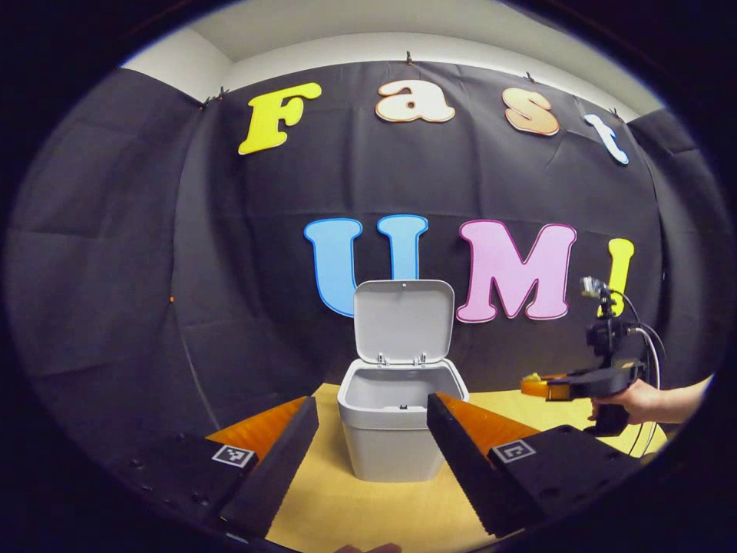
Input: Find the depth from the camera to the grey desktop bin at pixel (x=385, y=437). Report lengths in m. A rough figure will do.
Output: 0.32 m.
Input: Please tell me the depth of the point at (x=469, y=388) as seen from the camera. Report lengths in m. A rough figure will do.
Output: 0.71 m.
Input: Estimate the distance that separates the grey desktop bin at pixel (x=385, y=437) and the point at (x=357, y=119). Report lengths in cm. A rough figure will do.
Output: 87 cm.
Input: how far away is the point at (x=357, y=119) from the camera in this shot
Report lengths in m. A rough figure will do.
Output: 0.59 m.
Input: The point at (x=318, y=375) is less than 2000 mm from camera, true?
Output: Yes.
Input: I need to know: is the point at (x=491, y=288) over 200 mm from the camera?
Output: Yes.
